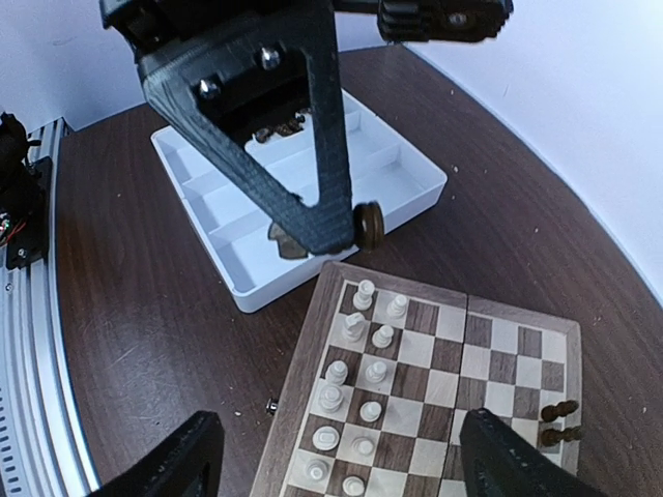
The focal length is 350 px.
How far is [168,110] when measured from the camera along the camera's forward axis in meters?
0.094

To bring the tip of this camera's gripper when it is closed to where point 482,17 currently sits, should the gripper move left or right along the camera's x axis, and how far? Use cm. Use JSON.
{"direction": "right", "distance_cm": 5.7}

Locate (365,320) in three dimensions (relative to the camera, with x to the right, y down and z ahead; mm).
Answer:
(25, 66, 304)

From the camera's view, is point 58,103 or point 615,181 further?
point 58,103

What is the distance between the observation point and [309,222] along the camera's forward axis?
10.6cm

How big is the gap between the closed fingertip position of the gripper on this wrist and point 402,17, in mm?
145

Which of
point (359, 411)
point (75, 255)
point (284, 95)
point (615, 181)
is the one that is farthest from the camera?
point (615, 181)

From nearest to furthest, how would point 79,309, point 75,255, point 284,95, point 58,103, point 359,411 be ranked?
1. point 284,95
2. point 359,411
3. point 79,309
4. point 75,255
5. point 58,103

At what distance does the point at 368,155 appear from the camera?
0.450m

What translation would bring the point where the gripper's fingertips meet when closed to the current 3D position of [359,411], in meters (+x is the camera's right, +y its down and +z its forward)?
(0.017, 0.079, 0.169)

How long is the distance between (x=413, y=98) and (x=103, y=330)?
1.824 feet

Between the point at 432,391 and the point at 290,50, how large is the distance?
0.271 metres

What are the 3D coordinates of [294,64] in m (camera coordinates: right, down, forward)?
(-0.013, -0.058, 0.102)

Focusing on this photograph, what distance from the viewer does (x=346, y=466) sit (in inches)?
9.23

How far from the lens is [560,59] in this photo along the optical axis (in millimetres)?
414

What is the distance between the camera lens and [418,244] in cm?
38.4

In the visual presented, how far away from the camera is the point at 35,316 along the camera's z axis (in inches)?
11.39

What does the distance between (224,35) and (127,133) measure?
0.480 meters

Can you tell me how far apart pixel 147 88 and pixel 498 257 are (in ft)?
1.276

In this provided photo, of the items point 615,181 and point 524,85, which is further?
point 524,85

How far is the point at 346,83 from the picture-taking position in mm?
557

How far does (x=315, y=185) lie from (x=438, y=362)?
230 millimetres

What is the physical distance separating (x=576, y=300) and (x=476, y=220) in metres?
0.166

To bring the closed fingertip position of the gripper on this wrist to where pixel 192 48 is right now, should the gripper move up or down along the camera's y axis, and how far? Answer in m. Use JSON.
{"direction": "up", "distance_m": 0.115}

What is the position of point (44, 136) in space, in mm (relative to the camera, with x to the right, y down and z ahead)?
(-520, -195, 453)

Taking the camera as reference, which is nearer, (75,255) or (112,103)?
(75,255)

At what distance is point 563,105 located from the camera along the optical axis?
447 millimetres
